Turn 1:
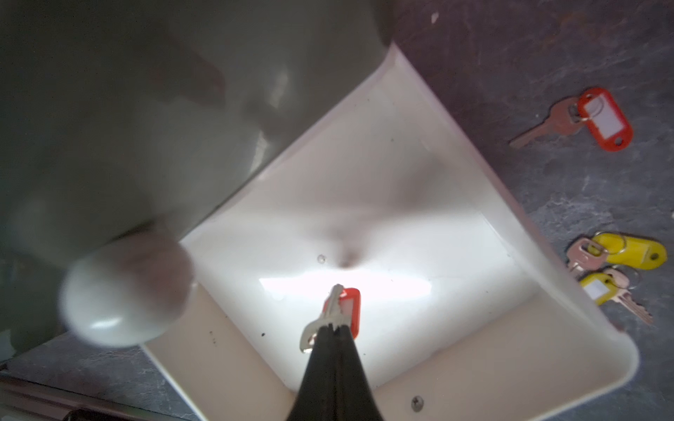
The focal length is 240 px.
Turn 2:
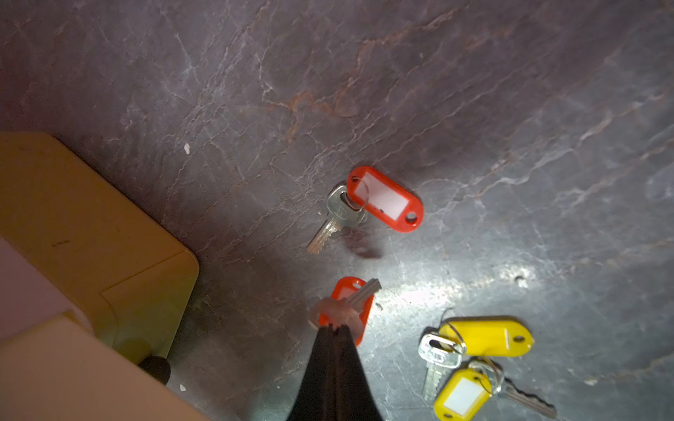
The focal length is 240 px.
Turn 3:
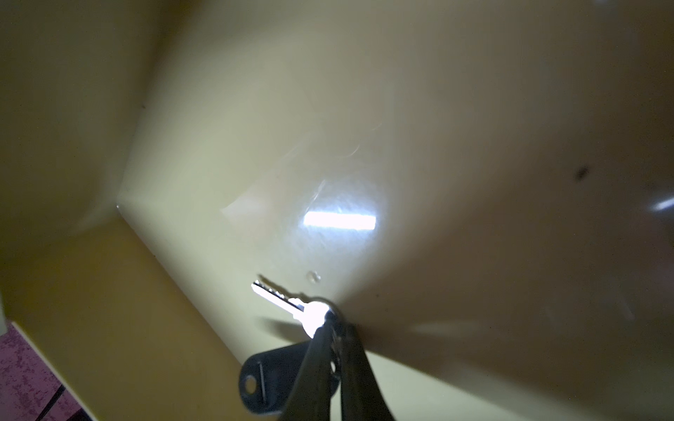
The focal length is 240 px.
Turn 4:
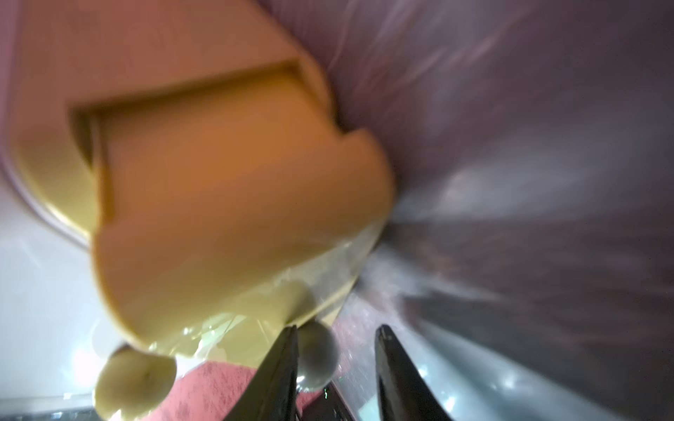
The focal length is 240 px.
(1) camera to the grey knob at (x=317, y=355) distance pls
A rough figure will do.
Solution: About 0.10 m
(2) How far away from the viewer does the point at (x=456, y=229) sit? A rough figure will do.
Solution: About 0.06 m
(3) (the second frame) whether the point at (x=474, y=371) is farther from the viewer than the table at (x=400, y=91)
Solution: Yes
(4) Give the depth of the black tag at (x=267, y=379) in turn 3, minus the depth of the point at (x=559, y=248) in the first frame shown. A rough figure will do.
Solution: -0.10 m
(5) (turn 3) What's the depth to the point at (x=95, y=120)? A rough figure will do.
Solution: About 0.09 m
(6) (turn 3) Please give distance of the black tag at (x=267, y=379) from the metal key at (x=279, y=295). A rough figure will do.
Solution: About 0.03 m
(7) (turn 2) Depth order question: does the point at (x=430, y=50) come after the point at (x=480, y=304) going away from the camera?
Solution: No
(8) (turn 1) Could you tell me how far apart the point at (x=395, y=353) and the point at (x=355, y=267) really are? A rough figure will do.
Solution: About 0.07 m
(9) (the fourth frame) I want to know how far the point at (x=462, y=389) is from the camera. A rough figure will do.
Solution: About 0.08 m
